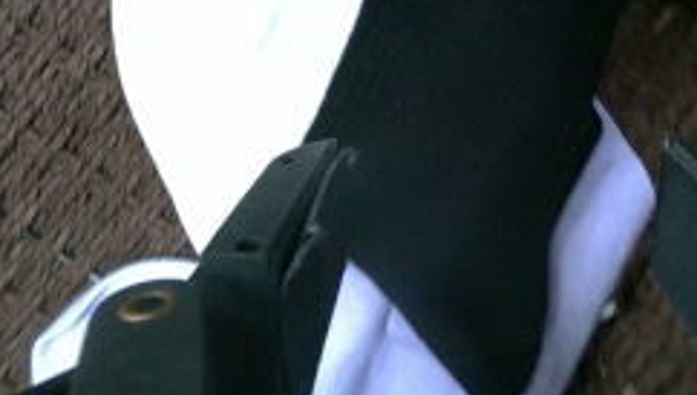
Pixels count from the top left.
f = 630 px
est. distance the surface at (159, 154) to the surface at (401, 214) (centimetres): 8.0
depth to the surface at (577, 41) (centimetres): 16.8
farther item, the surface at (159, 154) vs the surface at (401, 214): surface at (159, 154)
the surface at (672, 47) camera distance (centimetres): 19.0
